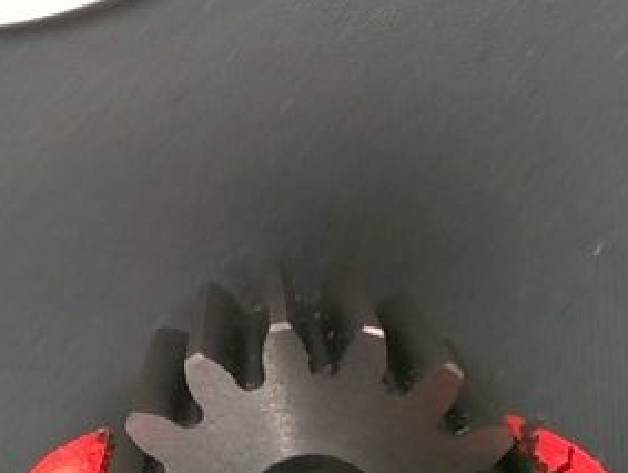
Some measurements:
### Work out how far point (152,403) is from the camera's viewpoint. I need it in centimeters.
8.2 cm

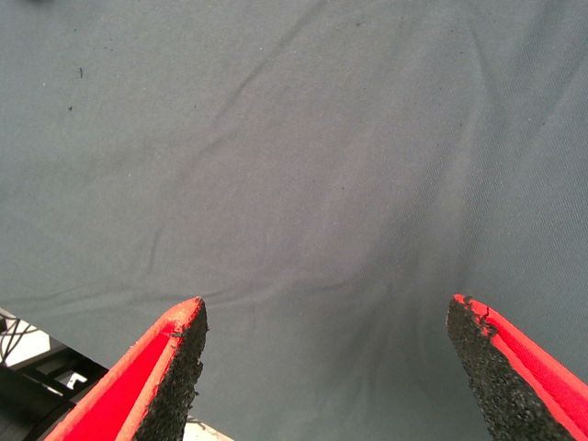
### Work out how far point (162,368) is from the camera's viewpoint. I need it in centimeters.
6.9 cm

